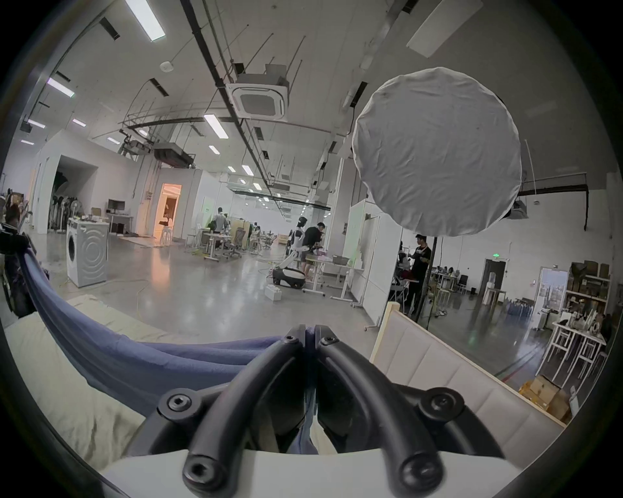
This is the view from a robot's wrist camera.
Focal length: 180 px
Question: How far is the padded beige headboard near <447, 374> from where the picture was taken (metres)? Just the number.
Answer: 0.40

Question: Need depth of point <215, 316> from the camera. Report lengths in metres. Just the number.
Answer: 1.97

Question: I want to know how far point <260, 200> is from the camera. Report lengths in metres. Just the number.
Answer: 7.16

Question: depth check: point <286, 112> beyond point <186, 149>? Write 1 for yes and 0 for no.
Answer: 0

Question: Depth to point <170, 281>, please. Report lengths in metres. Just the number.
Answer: 2.55

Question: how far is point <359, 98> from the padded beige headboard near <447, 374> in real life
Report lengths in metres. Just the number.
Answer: 4.95

